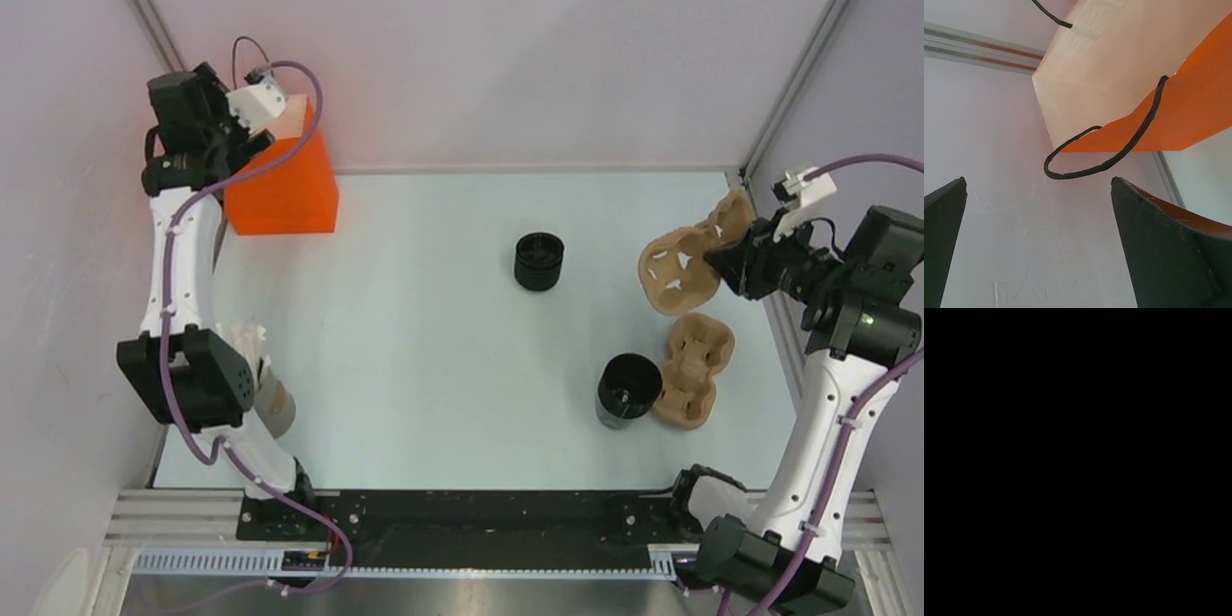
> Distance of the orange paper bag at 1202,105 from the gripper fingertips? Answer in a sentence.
The distance from the fingertips to the orange paper bag at 1202,105 is 0.189 m.
